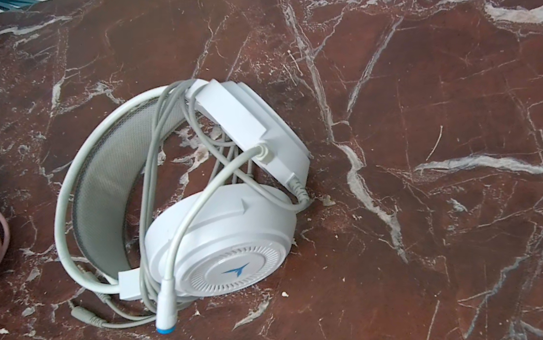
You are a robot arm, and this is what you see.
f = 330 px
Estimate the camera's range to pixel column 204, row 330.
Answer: 0.273 m
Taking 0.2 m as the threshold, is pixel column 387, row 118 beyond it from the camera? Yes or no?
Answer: yes
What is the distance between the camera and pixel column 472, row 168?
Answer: 0.243 m
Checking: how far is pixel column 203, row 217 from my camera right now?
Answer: 0.196 m
